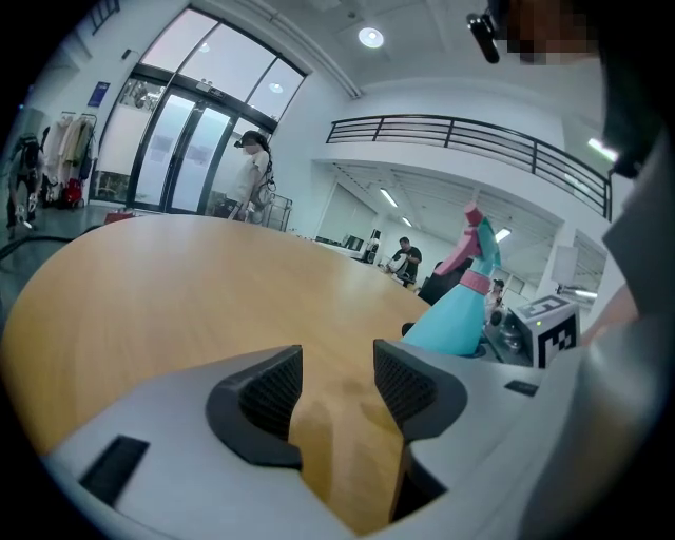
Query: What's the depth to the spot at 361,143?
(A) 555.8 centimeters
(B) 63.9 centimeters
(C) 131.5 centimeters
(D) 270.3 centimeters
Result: (D)
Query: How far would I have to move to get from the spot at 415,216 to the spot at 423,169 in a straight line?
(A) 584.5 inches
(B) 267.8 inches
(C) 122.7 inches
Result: (C)
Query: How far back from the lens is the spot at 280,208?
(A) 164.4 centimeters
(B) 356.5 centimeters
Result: (B)
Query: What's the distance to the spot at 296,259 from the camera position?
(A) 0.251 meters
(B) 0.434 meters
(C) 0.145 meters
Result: (B)
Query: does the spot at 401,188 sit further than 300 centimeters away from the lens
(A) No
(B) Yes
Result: (B)
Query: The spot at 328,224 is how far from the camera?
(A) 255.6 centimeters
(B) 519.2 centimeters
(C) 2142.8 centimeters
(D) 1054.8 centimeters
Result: (B)
